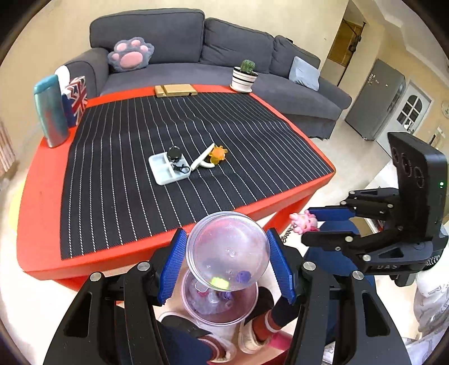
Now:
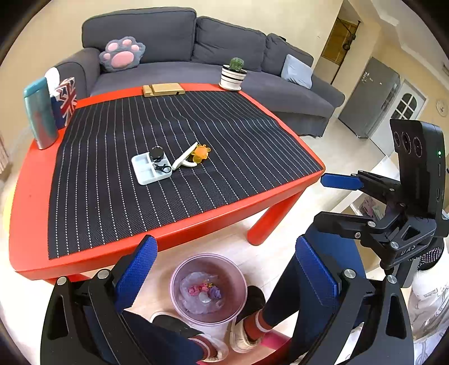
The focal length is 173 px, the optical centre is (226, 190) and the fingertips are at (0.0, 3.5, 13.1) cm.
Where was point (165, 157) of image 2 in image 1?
[183, 157]
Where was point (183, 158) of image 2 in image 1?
[201, 159]
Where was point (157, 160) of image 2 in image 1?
[175, 160]
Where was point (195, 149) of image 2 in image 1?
[212, 150]
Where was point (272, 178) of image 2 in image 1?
[287, 180]
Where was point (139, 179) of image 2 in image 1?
[157, 179]
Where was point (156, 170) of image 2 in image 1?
[174, 170]
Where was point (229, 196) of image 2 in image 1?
[247, 197]
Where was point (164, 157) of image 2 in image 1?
[182, 157]
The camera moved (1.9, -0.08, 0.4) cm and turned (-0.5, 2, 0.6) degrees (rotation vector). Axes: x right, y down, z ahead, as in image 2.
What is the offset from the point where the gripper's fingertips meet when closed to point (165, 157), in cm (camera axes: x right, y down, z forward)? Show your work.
In image 1: (183, 157)
Lens distortion: too large to triangulate
Depth ≈ 26.7 cm
Right of the camera ≈ -9.9 cm
Down from the camera ≈ -5.4 cm
Offset = (right, down, depth) − fingertips = (-9.9, -5.4, 26.7) − (0.0, 3.5, 13.1) = (-9.9, -8.9, 13.6) cm
Between the fingers? no
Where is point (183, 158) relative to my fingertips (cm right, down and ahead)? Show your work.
In image 1: (201, 159)
Lens distortion: too large to triangulate
Depth ≈ 26.3 cm
Right of the camera ≈ -6.7 cm
Down from the camera ≈ -5.0 cm
Offset = (right, down, depth) − fingertips = (-6.7, -5.0, 26.3) − (0.0, 3.5, 13.1) = (-6.7, -8.5, 13.2) cm
Between the fingers? no
